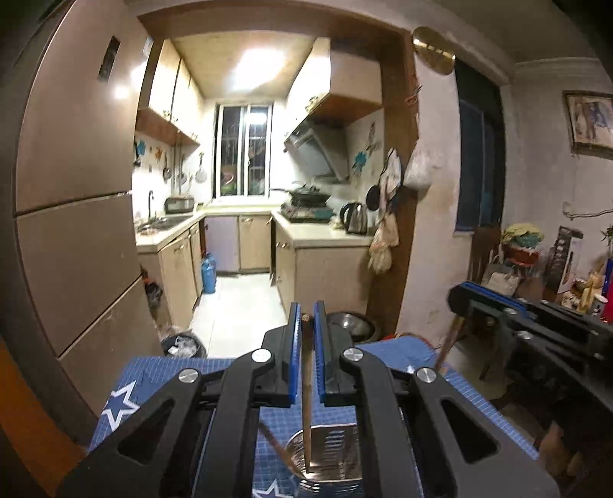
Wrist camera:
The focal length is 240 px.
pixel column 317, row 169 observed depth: 2.256 m
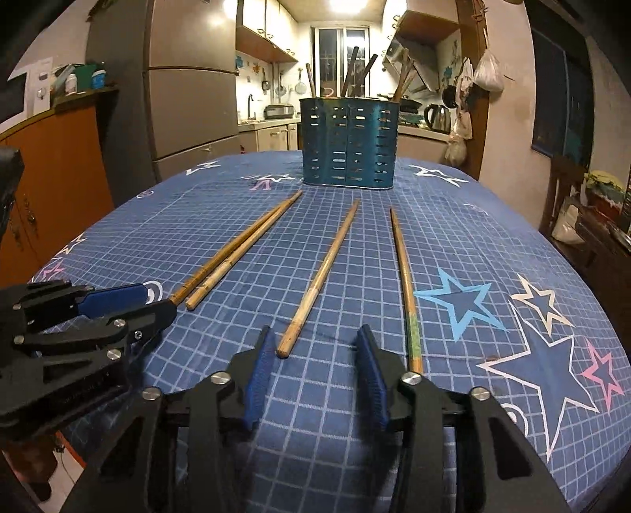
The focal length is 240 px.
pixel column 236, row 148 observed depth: 1.095 m
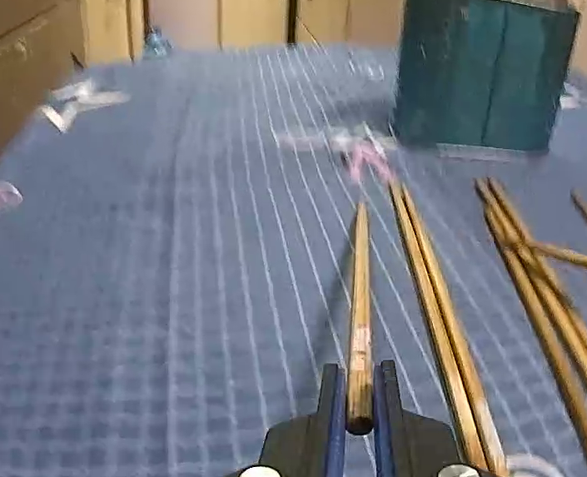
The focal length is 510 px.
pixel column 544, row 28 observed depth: 0.342 m
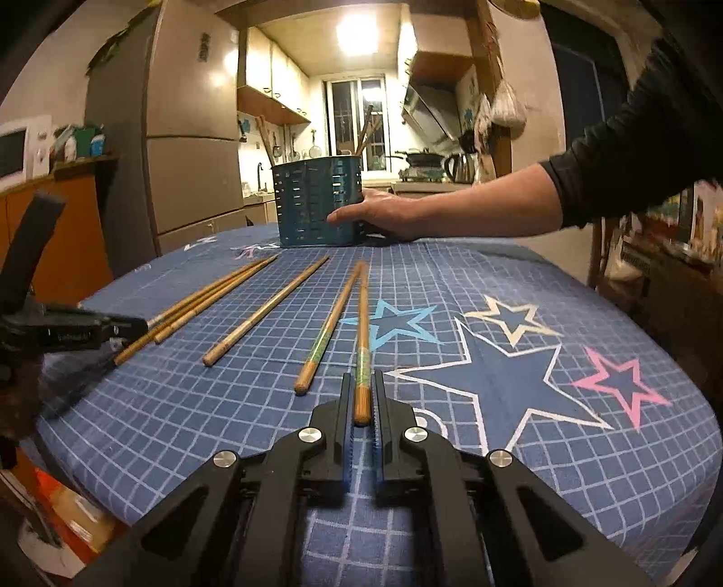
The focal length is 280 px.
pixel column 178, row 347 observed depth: 0.178 m
